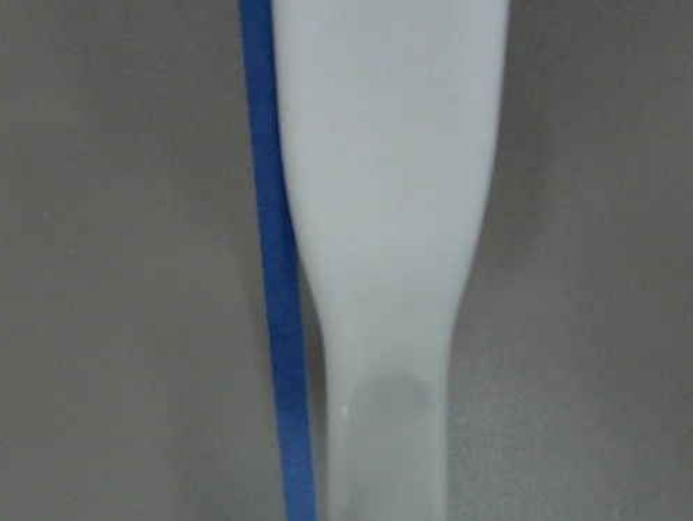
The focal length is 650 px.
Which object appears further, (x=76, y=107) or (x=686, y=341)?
(x=686, y=341)

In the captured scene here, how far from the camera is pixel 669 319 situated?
18.7 centimetres

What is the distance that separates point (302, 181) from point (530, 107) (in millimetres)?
66

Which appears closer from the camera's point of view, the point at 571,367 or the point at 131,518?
the point at 571,367

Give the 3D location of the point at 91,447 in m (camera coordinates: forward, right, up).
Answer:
(0.207, -0.082, -0.060)

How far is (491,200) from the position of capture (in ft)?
0.570

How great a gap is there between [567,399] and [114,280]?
0.138 m

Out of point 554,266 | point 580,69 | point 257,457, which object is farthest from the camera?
point 257,457

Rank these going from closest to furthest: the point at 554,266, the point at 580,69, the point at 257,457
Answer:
the point at 580,69 → the point at 554,266 → the point at 257,457

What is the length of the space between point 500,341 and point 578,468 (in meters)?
0.053

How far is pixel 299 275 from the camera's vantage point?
0.602ft

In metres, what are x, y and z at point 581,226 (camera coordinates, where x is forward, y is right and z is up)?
(0.176, 0.063, 0.009)

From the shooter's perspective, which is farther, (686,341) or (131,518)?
(131,518)

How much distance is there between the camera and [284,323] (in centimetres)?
18.9

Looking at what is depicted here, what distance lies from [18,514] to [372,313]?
161 millimetres

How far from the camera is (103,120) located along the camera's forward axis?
6.58 inches

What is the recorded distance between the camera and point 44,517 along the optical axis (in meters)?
0.219

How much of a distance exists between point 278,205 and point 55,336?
0.262 ft

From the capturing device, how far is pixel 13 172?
173mm

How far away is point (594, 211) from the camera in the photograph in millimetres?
175

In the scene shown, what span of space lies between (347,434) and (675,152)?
0.110 m

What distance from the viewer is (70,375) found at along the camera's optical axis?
197 millimetres

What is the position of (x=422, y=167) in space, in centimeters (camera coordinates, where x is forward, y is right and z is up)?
(13.2, 1.5, 1.9)
